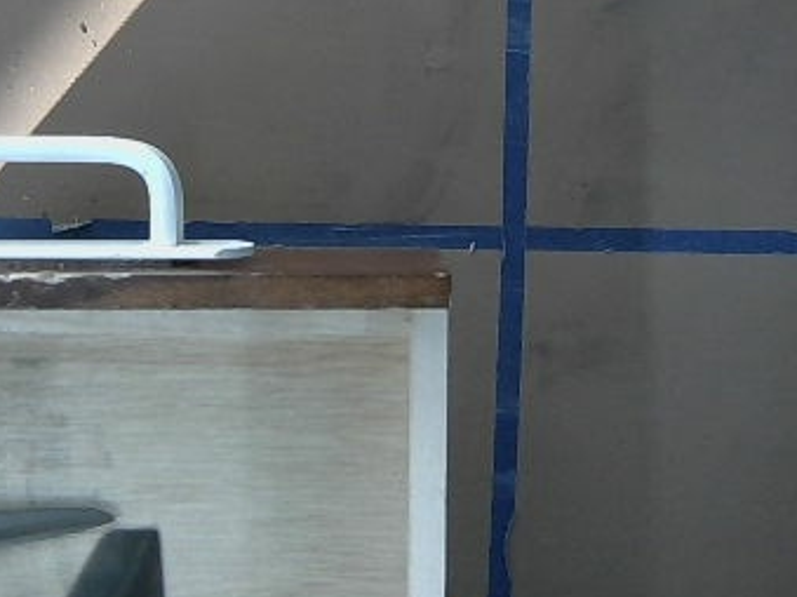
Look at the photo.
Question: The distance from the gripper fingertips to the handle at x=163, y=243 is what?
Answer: Around 6.5 inches, I'd say.

